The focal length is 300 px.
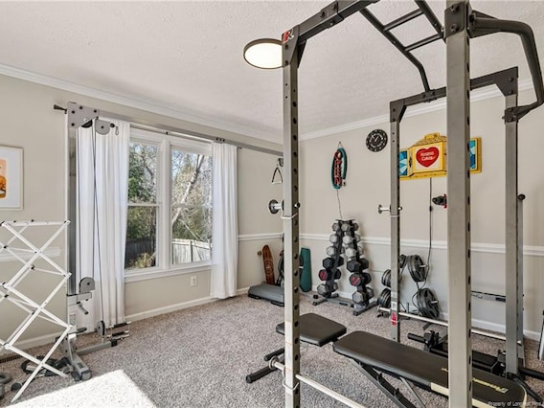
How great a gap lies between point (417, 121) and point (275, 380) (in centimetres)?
325

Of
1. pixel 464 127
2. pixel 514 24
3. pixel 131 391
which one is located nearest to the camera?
pixel 464 127

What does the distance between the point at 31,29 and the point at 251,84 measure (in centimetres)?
169

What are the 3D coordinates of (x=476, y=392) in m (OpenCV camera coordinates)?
(0.87, 0.80, 1.21)

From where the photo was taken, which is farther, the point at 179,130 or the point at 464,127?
the point at 179,130

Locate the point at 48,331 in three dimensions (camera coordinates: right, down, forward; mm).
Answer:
(-2091, 1199, 2862)

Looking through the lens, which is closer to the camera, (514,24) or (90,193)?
(514,24)

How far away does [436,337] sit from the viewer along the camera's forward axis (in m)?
2.45

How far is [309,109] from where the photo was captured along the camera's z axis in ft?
12.2

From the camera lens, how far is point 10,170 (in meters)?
2.67

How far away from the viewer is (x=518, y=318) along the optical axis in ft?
6.79

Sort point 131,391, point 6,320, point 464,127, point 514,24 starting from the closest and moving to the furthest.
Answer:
point 464,127
point 514,24
point 131,391
point 6,320

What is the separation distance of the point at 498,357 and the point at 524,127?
2.14m

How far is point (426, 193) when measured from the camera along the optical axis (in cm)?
346

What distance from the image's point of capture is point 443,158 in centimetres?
335

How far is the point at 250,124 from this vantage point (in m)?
4.29

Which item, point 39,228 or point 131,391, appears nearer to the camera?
point 131,391

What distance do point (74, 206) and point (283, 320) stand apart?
2328 millimetres

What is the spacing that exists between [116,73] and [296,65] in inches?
86.5

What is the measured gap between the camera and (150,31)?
83.2 inches

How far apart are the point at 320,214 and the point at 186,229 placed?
2023 mm

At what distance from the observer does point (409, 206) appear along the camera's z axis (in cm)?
361

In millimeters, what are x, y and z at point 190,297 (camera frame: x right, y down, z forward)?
(-1056, 1212, 3882)
